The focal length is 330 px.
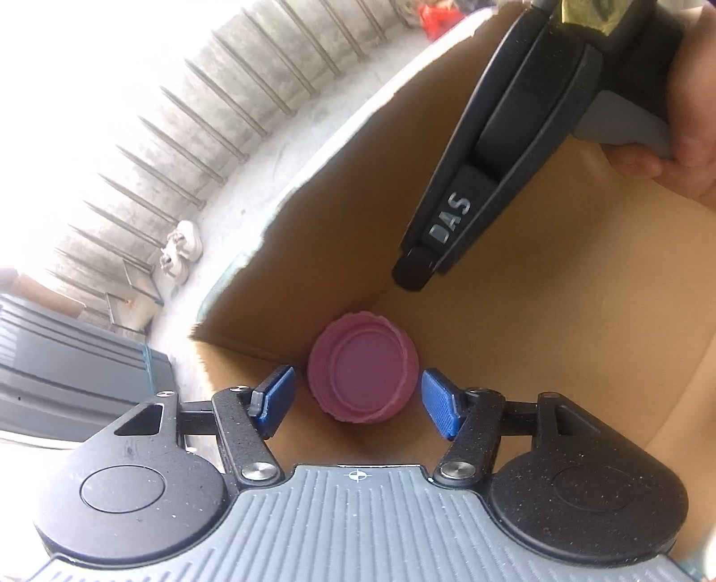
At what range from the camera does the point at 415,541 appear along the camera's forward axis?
4.1 cm

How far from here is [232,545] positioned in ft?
0.126

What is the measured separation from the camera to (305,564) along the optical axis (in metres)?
0.037

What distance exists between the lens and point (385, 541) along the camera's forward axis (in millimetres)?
42

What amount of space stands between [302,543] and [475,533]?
0.091ft

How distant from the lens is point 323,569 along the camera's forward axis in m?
0.036

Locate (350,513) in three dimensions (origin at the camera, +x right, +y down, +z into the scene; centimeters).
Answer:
(-0.2, 3.7, 4.8)

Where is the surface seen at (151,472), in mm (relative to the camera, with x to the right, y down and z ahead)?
(-40, 34, 48)

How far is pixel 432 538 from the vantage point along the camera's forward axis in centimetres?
4.2

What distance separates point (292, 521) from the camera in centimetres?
4.5

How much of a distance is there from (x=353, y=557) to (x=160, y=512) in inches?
1.27

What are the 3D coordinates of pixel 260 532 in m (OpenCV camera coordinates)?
(-0.016, 0.038, 0.042)

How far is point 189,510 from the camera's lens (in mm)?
41

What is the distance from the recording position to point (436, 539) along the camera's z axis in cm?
4.2
